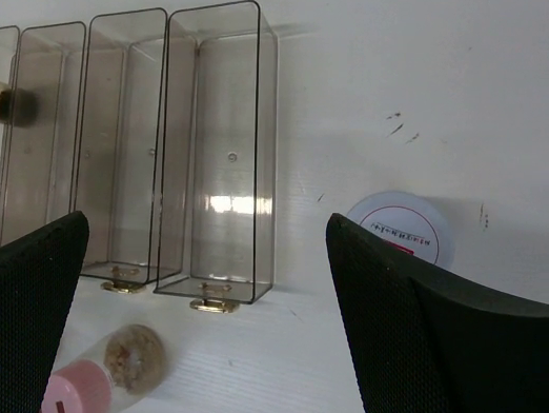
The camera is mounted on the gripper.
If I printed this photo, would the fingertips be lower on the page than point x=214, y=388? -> No.
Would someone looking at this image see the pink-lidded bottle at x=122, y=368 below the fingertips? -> Yes.
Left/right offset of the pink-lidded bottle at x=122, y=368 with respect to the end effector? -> Seen from the wrist camera, the pink-lidded bottle at x=122, y=368 is offset from the fingertips by 7.4 centimetres left.
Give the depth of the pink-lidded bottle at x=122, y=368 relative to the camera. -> The camera's distance to the pink-lidded bottle at x=122, y=368 comes out to 33.1 centimetres.
